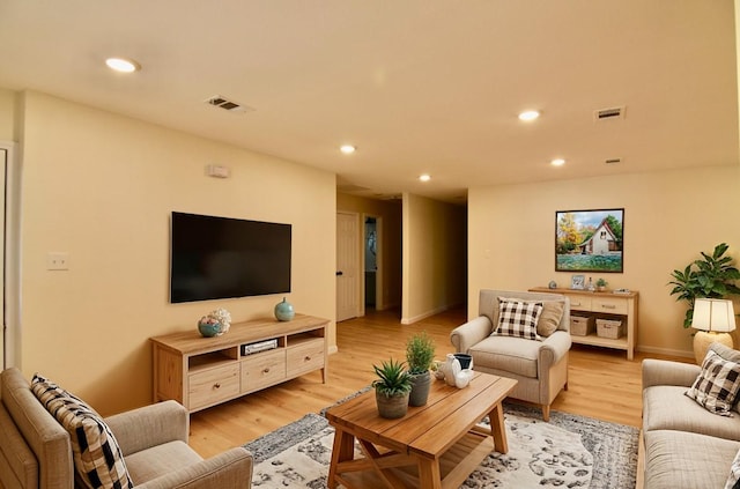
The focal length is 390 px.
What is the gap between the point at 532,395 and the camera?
3.04m

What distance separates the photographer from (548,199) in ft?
18.6

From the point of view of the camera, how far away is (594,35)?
182 cm

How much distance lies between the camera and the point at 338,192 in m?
6.87

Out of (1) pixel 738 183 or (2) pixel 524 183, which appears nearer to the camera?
(1) pixel 738 183

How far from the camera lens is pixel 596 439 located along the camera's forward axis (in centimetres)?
270

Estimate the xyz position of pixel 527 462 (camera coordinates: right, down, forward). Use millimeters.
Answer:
(969, 1341, 2422)

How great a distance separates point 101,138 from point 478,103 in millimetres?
2701

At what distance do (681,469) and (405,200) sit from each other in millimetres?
5585

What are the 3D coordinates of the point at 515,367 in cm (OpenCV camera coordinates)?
(114, 96, 310)

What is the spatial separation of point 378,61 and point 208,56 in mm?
884

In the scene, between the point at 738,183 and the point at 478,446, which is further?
the point at 738,183

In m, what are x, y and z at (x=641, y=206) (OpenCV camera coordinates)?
(3.46, -0.49, 5.04)

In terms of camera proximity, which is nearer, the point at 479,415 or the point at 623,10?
the point at 623,10

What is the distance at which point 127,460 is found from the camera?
1.71m

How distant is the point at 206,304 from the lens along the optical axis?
351 centimetres

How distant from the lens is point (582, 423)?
2945 mm

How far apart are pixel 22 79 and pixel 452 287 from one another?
7702mm

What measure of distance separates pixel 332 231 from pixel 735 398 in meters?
3.87

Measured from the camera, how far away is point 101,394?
2.88 m

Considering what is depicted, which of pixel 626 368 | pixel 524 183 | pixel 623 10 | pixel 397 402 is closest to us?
pixel 623 10

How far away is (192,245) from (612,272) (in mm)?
5100

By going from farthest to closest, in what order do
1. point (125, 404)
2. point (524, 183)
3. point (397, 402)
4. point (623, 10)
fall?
1. point (524, 183)
2. point (125, 404)
3. point (397, 402)
4. point (623, 10)
